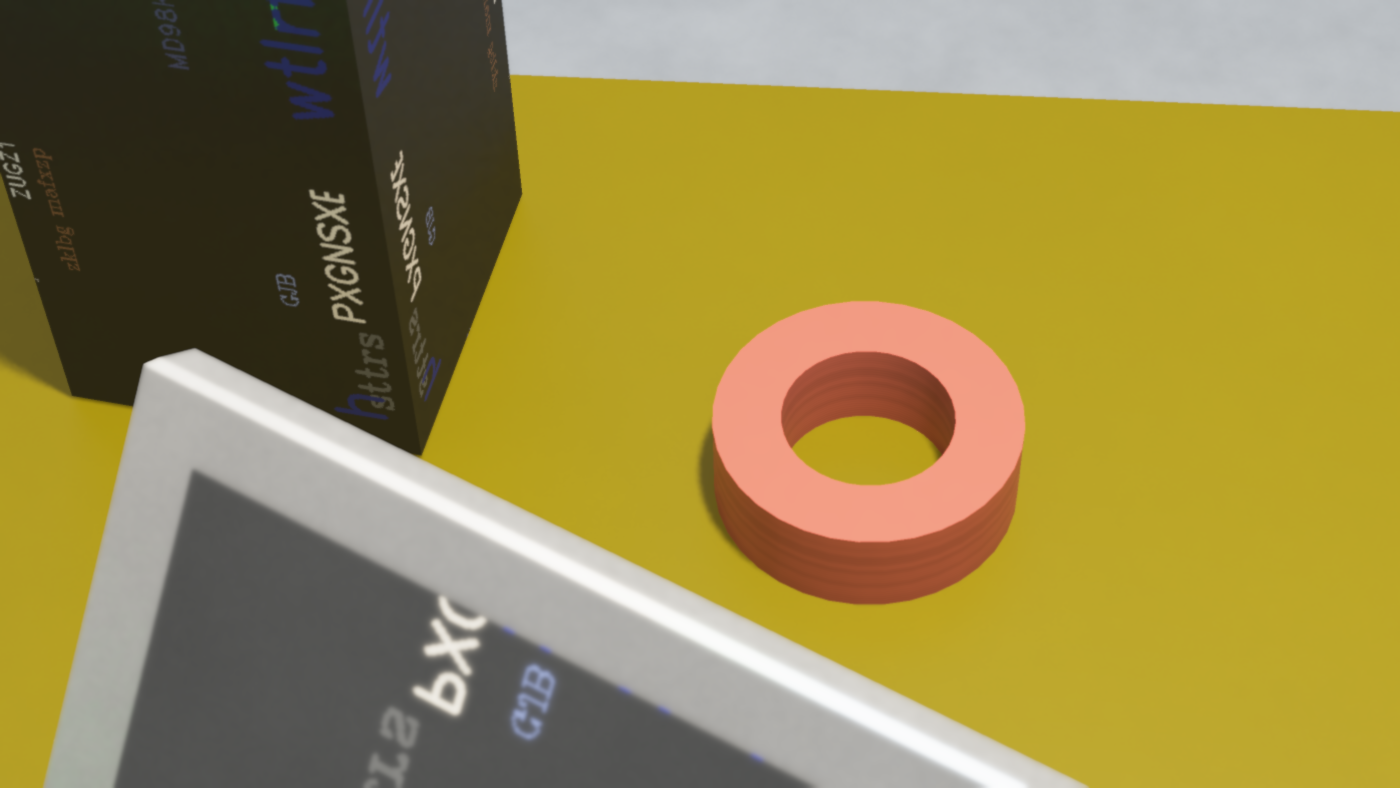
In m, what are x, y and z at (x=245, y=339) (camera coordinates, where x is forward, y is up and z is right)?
(0.480, 0.010, -0.084)

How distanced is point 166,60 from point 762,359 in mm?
124

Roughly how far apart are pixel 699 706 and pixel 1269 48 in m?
1.36

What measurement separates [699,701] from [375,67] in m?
0.21

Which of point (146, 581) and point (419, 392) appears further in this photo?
point (419, 392)

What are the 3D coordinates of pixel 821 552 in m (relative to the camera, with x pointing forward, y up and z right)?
(0.462, -0.028, 0.022)

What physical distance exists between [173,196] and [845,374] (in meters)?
0.13

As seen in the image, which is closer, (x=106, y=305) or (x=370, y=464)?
(x=370, y=464)

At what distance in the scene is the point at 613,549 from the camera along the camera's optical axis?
48.1 cm

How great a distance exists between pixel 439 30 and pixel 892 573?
12.6 centimetres

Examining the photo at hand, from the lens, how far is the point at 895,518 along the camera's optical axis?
0.46 metres

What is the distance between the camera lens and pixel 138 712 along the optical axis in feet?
0.91

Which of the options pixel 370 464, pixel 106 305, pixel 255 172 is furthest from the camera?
pixel 106 305

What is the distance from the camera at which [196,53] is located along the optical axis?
42.5 cm

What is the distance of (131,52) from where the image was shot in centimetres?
42.9

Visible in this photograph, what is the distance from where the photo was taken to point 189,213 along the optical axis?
457 millimetres

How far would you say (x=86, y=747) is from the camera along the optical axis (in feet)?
0.93

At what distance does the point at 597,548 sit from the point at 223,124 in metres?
0.20

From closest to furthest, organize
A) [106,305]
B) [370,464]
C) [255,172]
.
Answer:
1. [370,464]
2. [255,172]
3. [106,305]

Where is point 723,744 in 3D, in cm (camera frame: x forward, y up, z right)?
(24.6, -3.3, 0.2)

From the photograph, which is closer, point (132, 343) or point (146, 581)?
point (146, 581)

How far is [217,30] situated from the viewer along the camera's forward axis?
420mm

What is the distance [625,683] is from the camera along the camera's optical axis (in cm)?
25.1
